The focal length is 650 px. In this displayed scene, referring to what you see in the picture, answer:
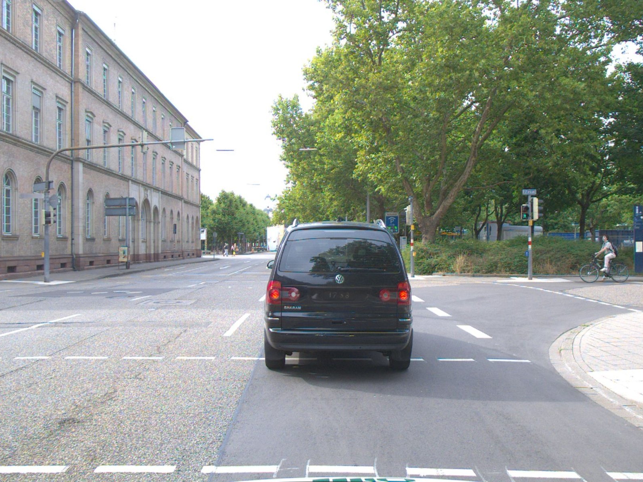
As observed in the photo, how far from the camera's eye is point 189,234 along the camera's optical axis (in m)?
71.5

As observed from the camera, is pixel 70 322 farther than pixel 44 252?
No

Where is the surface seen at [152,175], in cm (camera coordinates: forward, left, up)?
(5324, 1384, 511)

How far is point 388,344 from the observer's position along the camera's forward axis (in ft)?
22.4

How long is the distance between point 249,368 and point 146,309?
23.8 ft

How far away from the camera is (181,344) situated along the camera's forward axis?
9453 mm

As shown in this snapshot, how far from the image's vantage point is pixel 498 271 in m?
28.2

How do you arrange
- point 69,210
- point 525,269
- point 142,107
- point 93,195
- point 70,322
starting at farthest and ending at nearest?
point 142,107, point 93,195, point 69,210, point 525,269, point 70,322

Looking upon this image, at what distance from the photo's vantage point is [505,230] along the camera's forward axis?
61.2 metres

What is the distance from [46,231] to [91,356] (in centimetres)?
2071

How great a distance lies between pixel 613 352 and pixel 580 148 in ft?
66.7

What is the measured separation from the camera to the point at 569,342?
997 cm

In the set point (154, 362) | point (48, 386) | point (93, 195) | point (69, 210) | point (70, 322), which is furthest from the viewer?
point (93, 195)

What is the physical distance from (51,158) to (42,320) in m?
22.7

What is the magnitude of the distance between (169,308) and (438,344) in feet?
22.9

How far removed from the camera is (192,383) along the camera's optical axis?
6923 millimetres

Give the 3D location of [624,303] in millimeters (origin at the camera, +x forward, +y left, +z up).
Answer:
(15567, -7306, -1434)

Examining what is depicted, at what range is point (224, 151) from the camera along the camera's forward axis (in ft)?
162

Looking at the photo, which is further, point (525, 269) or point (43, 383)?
point (525, 269)

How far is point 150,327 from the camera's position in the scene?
11.4 m

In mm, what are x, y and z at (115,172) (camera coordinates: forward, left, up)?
(42689, 13525, 4259)

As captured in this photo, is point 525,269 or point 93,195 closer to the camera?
point 525,269

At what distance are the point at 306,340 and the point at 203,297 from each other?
439 inches
